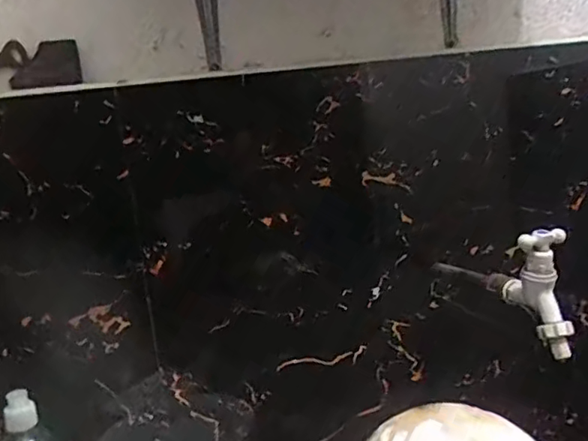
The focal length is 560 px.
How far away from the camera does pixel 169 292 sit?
725 millimetres

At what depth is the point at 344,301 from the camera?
77.8 centimetres

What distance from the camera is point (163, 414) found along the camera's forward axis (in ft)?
2.44

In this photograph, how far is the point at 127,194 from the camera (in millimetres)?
701

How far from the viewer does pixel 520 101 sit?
2.578 ft

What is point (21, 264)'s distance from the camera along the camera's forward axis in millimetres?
686

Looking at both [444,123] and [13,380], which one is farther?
[444,123]

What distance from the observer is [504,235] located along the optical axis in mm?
799

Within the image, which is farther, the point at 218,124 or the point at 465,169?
the point at 465,169

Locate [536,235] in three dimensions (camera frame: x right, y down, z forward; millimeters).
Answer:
(236, 14, 549)

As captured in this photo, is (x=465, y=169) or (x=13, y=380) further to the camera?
(x=465, y=169)

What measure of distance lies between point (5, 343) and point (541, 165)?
760 millimetres

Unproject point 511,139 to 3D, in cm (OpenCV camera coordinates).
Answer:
(30.9, -11.4, 80.1)

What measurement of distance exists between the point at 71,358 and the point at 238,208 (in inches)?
11.16

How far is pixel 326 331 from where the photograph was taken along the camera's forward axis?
2.547ft

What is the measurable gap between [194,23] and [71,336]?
42.2 cm

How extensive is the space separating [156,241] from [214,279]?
0.297 feet

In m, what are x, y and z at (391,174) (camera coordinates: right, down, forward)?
(0.132, -0.063, 0.767)

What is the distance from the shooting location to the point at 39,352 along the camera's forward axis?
0.70 meters

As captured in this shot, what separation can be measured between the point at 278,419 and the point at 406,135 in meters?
0.43

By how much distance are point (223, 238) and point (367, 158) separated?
22.0cm
